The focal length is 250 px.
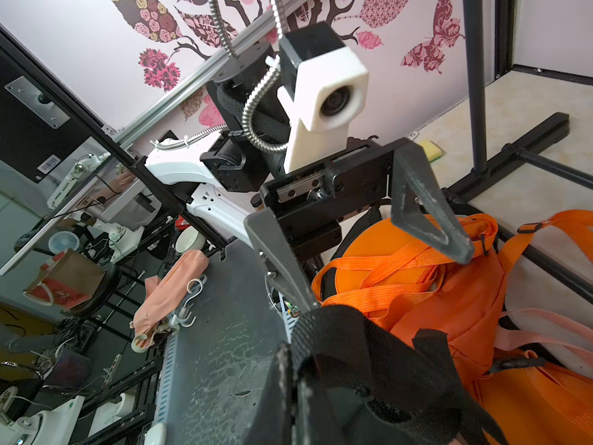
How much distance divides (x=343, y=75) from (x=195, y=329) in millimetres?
744

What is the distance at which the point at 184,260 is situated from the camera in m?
0.808

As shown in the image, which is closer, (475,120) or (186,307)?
(475,120)

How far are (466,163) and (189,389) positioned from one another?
82.4 centimetres

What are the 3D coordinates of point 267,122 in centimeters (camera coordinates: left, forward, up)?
(2.7, 22.5, 8.5)

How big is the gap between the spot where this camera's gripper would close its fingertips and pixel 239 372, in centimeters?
54.5

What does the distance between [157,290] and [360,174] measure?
2.467 feet

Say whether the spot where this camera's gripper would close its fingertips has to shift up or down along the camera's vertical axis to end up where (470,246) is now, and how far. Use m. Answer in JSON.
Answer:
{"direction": "up", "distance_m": 0.033}

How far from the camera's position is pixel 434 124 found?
2.369ft

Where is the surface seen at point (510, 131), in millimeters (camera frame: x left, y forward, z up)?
(-499, 577, 198)

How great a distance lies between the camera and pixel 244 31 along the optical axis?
0.550 metres

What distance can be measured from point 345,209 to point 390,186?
0.045 meters

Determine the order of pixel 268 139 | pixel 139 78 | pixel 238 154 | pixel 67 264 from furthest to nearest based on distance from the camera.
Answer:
pixel 67 264 → pixel 139 78 → pixel 238 154 → pixel 268 139

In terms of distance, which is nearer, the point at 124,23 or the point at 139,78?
the point at 124,23

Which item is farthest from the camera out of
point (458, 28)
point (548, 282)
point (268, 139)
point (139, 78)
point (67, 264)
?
point (67, 264)

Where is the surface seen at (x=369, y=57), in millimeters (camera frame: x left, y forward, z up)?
(-194, 653, 411)

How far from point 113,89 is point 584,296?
0.944 metres

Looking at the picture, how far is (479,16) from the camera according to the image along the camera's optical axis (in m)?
0.336

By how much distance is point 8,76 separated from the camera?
572 mm

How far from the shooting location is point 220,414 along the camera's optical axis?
1.726ft

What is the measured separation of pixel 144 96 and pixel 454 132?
0.796m

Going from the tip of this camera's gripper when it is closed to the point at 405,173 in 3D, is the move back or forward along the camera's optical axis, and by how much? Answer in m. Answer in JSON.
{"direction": "forward", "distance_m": 0.096}

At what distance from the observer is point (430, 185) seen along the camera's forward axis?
0.603ft

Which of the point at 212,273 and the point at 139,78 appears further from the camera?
the point at 212,273

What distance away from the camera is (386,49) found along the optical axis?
650 millimetres

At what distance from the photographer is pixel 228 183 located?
34.1cm

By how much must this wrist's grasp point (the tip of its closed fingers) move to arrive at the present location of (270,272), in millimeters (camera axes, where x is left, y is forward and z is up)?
(18, 76, 15)
